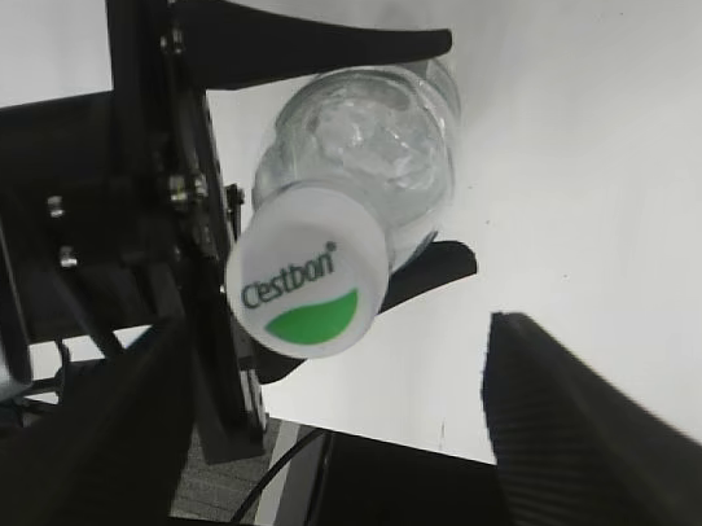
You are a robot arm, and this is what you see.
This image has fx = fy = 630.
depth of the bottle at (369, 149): 16.9 cm
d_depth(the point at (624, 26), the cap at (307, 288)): 12.4 cm
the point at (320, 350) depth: 12.8 cm
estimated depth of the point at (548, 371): 9.5 cm
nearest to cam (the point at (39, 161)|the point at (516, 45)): the point at (39, 161)
